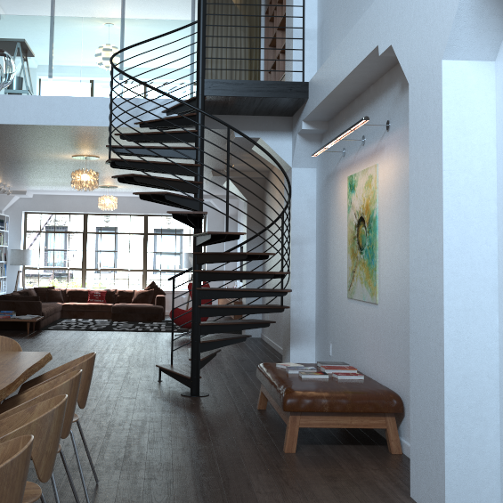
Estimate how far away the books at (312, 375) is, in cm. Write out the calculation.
Edges: (299, 375), (328, 376)
Physical size: about 24.7 cm
Size in the image = sqrt((328 - 299)^2 + (376 - 375)^2) = 29 px
Focal length: about 790 px
Distance = focal length * physical size / size in the image = 790 * 24.7 / 29 = 672.9 cm
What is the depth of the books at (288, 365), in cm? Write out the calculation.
Edges: (276, 365), (304, 365)
Physical size: about 25.4 cm
Size in the image = 304 - 276 = 28 px
Distance = focal length * physical size / size in the image = 790 * 25.4 / 28 = 716.6 cm
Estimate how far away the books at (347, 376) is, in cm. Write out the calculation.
Edges: (332, 376), (364, 376)
Physical size: about 26.5 cm
Size in the image = 364 - 332 = 32 px
Distance = focal length * physical size / size in the image = 790 * 26.5 / 32 = 654.2 cm
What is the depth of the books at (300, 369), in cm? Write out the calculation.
Edges: (287, 371), (316, 369)
Physical size: about 25.2 cm
Size in the image = sqrt((316 - 287)^2 + (371 - 369)^2) = 29 px
Distance = focal length * physical size / size in the image = 790 * 25.2 / 29 = 686.5 cm
